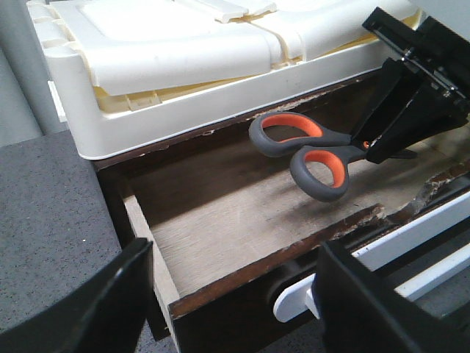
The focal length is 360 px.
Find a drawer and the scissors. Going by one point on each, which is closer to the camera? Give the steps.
Drawer: at (236, 232), depth ≈ 29.9 cm
Scissors: at (332, 148), depth ≈ 26.4 cm
Comparison: 26.4 < 29.9
Closer to the camera: scissors
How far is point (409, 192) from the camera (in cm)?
32.5
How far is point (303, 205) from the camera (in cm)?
31.9
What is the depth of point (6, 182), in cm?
58.5
